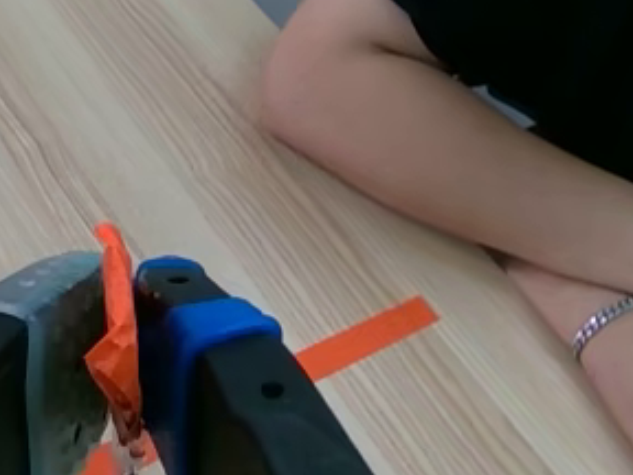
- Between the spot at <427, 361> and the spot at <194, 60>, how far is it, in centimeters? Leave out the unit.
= 26.9
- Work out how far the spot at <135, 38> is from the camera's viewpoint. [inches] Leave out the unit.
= 24.0
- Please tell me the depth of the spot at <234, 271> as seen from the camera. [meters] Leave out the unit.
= 0.502
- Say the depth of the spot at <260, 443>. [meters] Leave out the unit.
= 0.080
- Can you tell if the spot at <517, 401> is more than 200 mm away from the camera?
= Yes
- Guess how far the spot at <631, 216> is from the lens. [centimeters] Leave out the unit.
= 51.3
